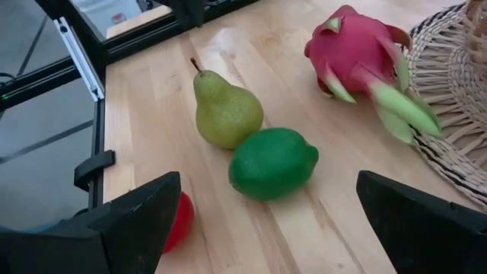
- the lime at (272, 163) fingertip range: 10.6 centimetres
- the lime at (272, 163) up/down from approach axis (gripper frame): down 4.0 centimetres
